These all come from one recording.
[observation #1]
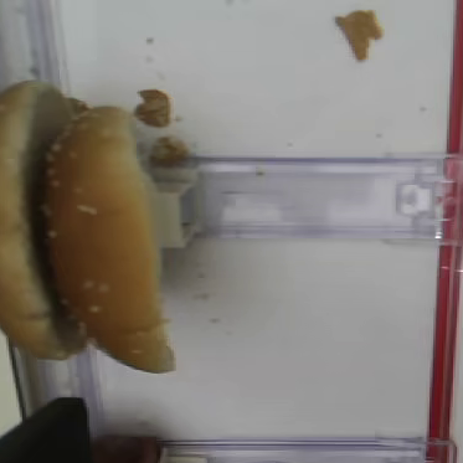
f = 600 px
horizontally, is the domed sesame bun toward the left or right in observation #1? left
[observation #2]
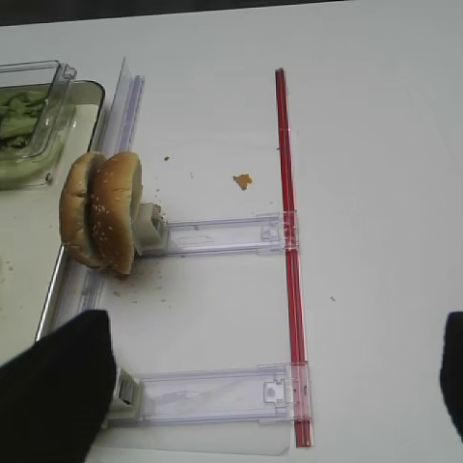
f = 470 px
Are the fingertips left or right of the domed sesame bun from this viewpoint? right
